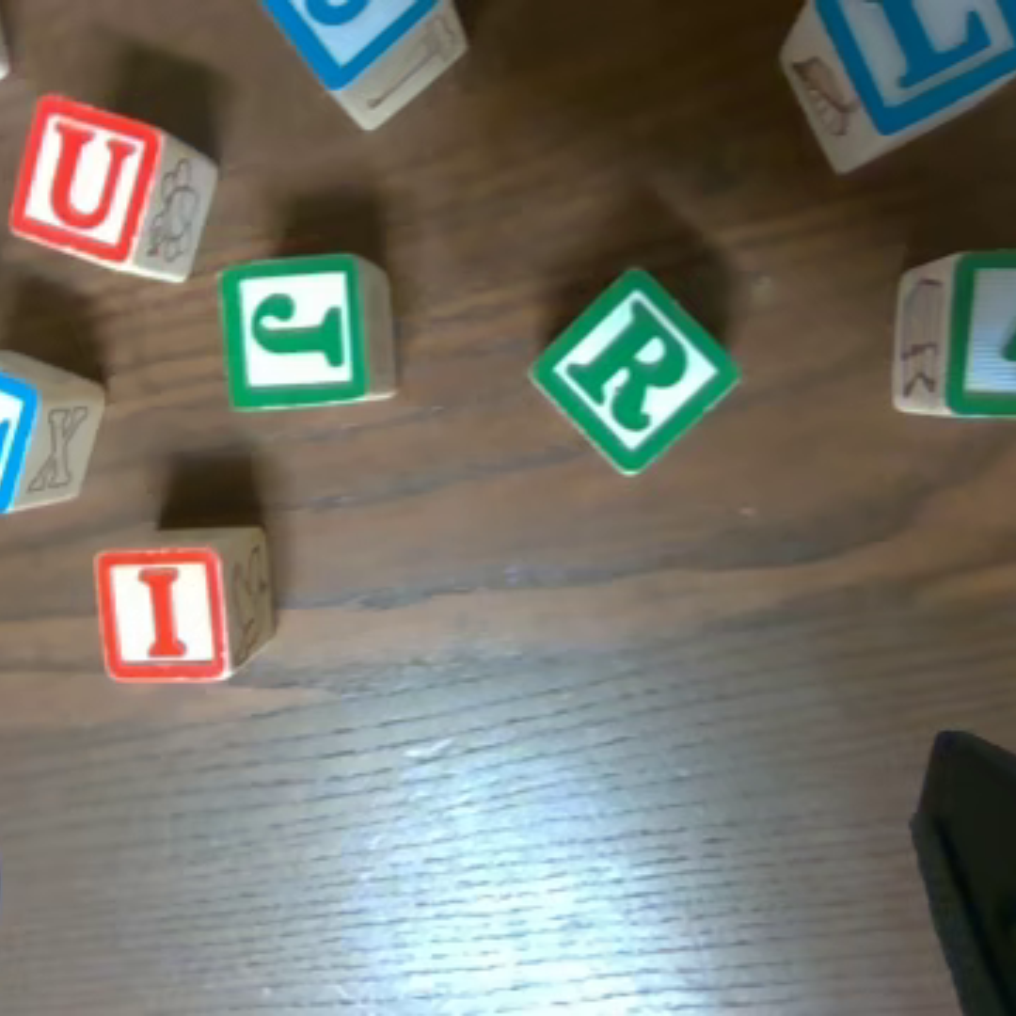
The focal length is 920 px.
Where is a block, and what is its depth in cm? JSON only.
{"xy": [114, 182], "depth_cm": 19.2}
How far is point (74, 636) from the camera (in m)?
0.24
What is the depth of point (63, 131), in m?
0.19
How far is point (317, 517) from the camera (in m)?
0.23
